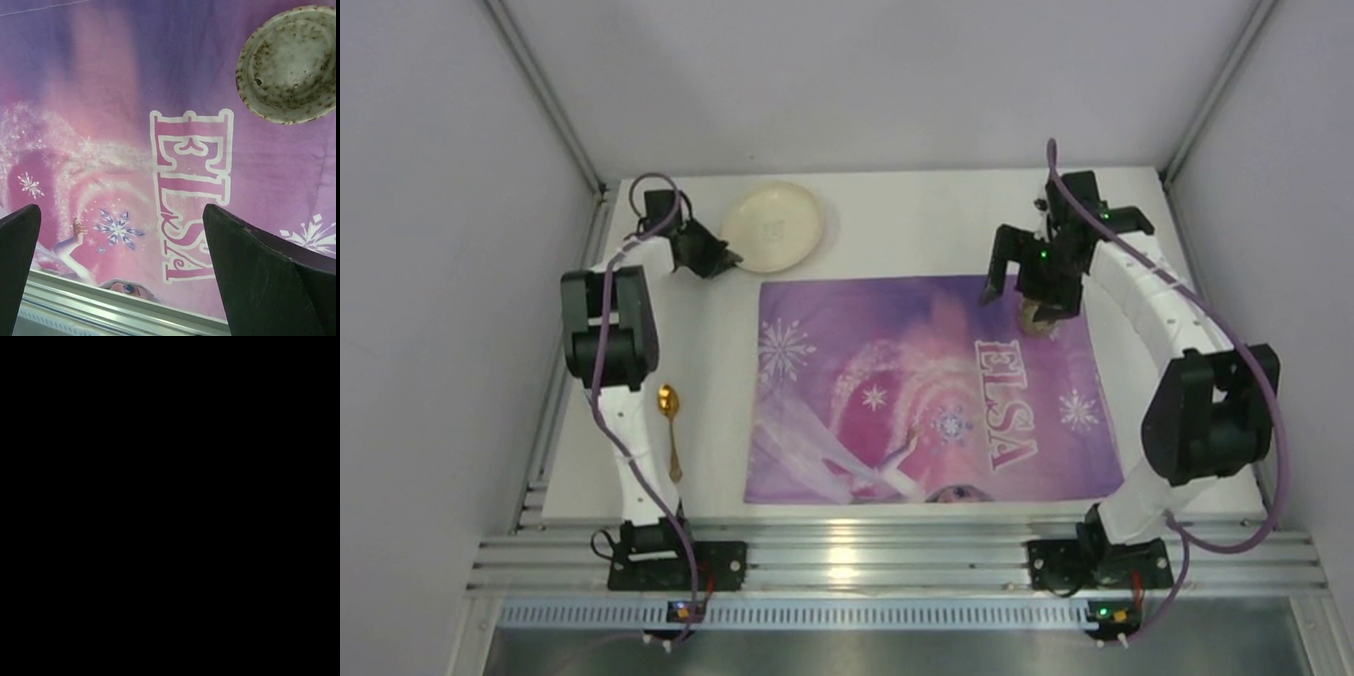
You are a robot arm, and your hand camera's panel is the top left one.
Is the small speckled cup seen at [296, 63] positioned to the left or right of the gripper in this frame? Right for the small speckled cup seen at [296, 63].
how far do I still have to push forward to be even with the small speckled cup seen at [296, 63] Still 0.107 m.
